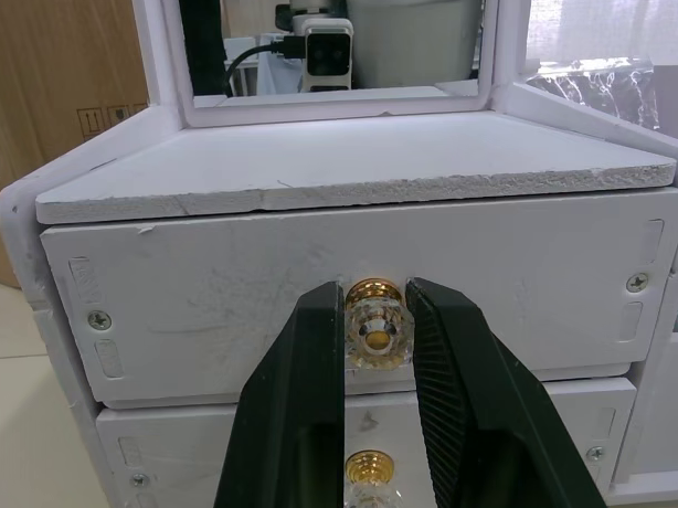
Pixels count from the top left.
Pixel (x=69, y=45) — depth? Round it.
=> Its depth is about 28 cm.
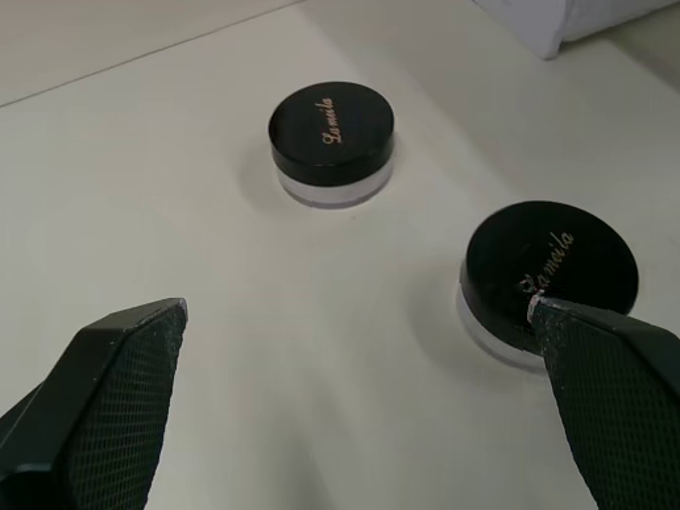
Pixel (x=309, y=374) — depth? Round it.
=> Its depth is about 18 cm.
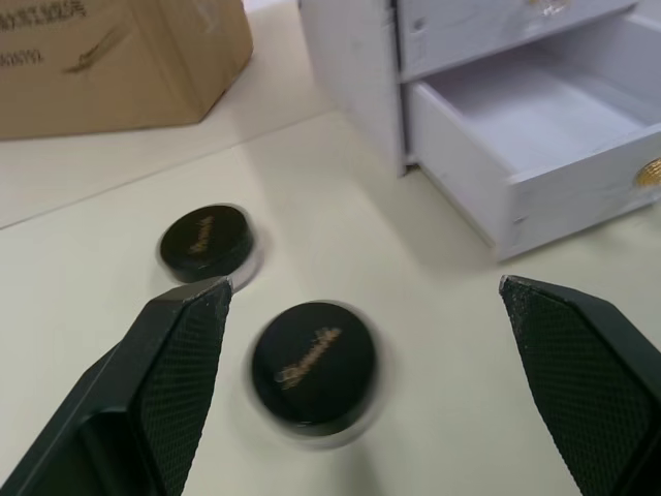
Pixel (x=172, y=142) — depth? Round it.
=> Its depth is about 36 cm.
